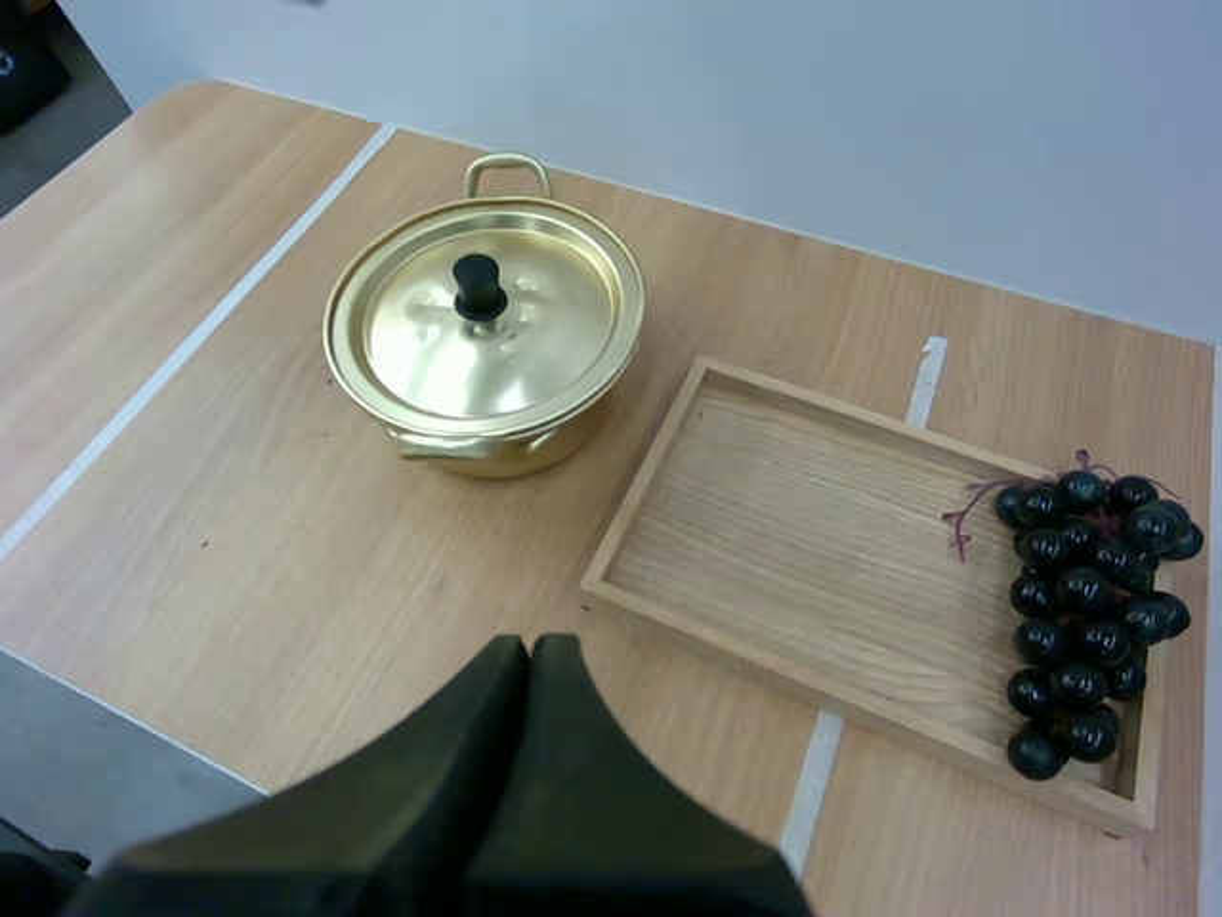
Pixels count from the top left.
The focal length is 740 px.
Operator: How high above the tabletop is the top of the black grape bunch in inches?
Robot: 2.6
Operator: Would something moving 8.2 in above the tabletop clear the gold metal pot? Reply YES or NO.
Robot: YES
